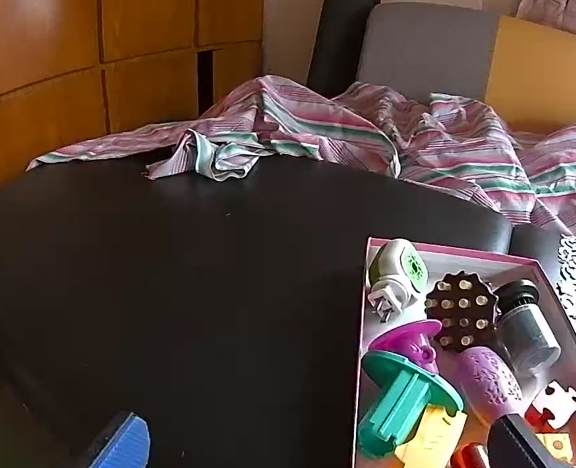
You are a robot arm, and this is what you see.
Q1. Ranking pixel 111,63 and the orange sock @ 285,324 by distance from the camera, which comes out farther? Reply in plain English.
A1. I don't see the orange sock anywhere in the frame.

Q2. From where this photo was taken, how far away is the dark table @ 187,295? Roughly is fine. Reply in plain English.
A2. About 382 mm from the camera.

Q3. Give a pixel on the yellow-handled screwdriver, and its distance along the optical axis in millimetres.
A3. I can't tell, because I don't see any yellow-handled screwdriver.

